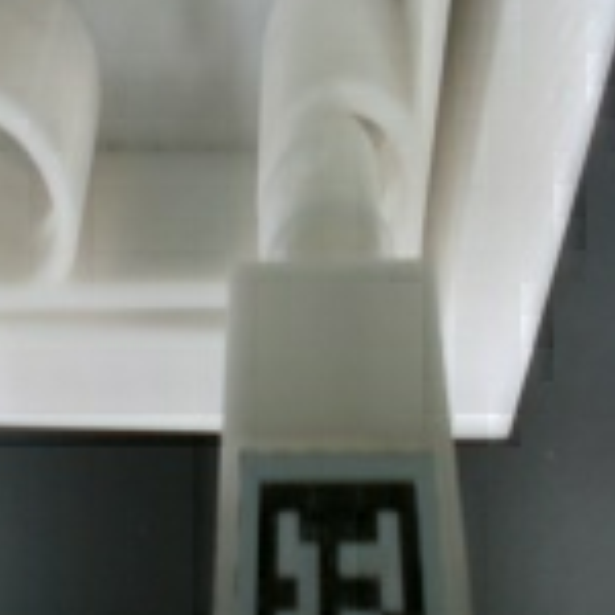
1. Tell me the distance from the viewpoint to the surface at column 522, row 526. In centimetres, please.
About 22.9 cm.
2. Checking: how far is the surface at column 190, row 342 from my camera right now? In centimetres, please.
It's roughly 14.5 cm from the lens.
3. Determine whether the surface at column 59, row 588 is located at a distance greater than 57 cm from the camera.
Nope.
4. State how much farther from the camera the surface at column 596, row 358 is than the surface at column 248, row 67. In centimetres, please.
4.5 cm behind.
5. Depth to the surface at column 43, row 448, please. In centimetres, please.
The camera is 20.6 cm from the surface at column 43, row 448.
